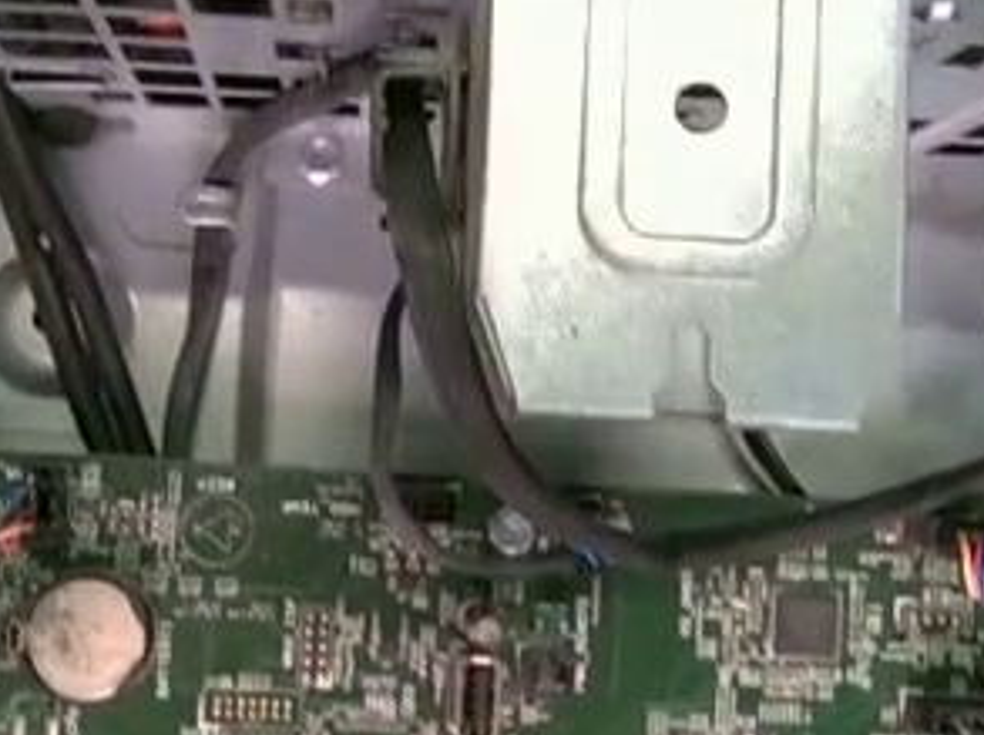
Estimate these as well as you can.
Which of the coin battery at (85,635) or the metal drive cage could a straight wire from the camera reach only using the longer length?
the coin battery
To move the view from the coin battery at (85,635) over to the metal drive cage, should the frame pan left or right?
right
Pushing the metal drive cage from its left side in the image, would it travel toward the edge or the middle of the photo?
the edge
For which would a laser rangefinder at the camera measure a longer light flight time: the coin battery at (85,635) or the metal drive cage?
the coin battery
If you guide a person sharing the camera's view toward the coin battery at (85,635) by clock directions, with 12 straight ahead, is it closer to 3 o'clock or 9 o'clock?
9 o'clock
